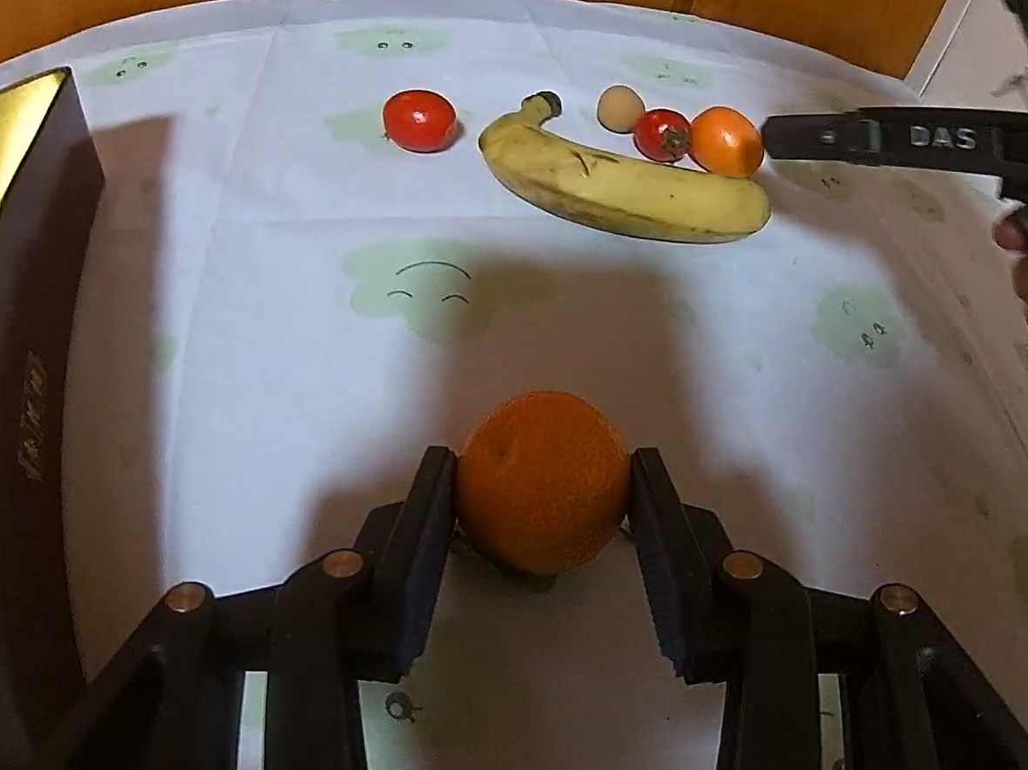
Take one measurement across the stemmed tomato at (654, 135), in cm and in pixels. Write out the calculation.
Real span ≈ 2.9 cm
Endpoints: (630, 133), (690, 138)
Span in pixels = √((690 - 630)² + (138 - 133)²) = 60 px
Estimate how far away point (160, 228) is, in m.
0.161
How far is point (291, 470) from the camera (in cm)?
12.4
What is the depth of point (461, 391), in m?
0.151
